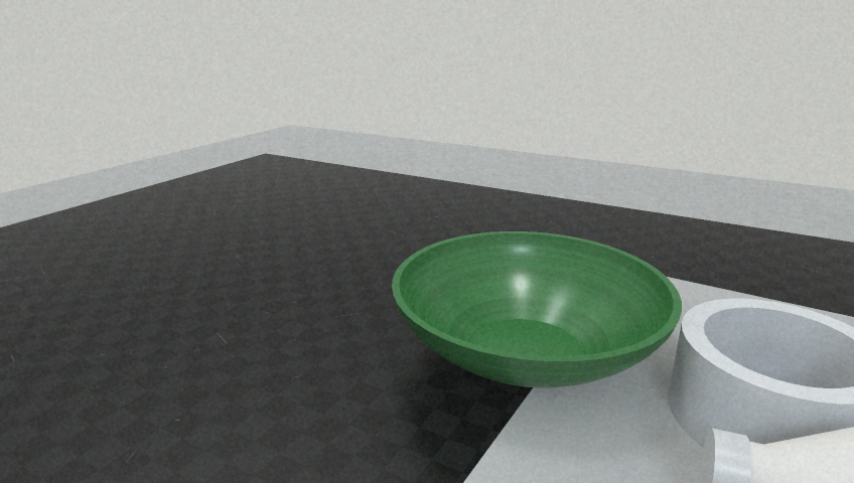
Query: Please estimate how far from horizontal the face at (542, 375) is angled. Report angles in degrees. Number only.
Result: 59
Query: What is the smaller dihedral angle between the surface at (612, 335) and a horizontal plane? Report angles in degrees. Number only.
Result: 36
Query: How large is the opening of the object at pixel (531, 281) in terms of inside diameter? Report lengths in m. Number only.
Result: 0.16
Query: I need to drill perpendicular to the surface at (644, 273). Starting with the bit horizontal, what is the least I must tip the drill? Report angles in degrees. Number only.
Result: 16
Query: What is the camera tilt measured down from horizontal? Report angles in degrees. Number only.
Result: 22
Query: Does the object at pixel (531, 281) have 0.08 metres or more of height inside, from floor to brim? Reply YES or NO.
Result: NO
